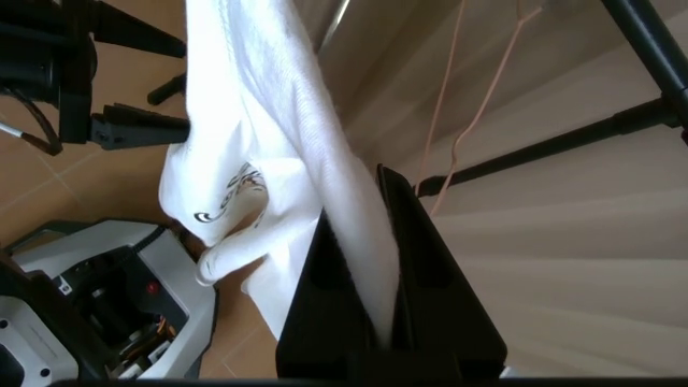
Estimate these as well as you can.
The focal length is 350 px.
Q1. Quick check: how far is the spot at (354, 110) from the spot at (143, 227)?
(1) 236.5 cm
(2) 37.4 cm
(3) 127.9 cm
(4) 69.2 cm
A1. 4

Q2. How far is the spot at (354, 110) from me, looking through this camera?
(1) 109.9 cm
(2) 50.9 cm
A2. 1

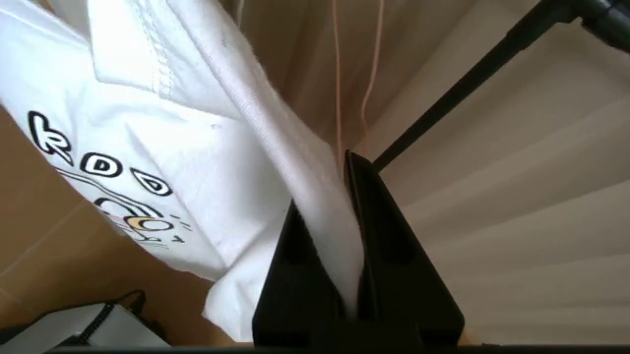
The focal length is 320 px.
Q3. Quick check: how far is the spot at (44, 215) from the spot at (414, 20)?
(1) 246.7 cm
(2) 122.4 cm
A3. 2

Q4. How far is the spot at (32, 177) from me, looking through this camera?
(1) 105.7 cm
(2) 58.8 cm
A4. 1

